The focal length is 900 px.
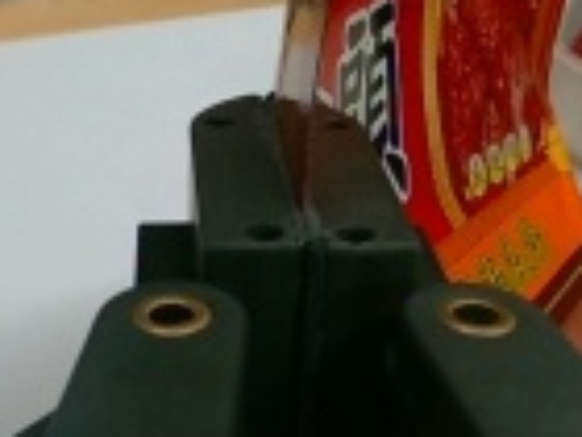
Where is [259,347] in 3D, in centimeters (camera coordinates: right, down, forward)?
(-0.3, 1.3, 8.9)

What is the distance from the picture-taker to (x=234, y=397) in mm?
67

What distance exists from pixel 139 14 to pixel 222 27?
52mm

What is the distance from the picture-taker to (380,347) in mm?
88

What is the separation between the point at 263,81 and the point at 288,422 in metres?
0.41

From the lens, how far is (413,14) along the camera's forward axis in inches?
6.39

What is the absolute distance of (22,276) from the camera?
1.064 feet

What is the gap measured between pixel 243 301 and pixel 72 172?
30.5cm

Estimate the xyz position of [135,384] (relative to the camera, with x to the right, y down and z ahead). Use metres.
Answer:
(-0.012, 0.013, 0.067)

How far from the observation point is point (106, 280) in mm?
334

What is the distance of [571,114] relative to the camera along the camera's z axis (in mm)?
489

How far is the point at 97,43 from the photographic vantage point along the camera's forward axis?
467 millimetres

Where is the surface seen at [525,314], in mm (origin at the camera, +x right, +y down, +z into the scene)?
(20, 8, 80)

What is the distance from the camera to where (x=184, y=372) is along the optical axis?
0.228 ft

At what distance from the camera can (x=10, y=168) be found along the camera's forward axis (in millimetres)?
370
